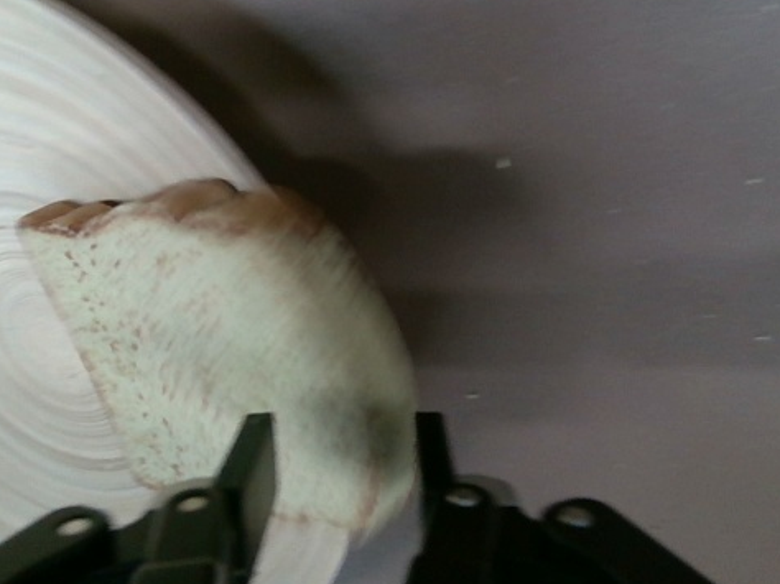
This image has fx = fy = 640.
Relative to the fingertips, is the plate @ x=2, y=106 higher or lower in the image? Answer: Higher.
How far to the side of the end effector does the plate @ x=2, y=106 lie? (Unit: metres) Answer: Left 0.122 m.
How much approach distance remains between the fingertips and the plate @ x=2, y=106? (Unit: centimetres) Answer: About 6.9 cm.
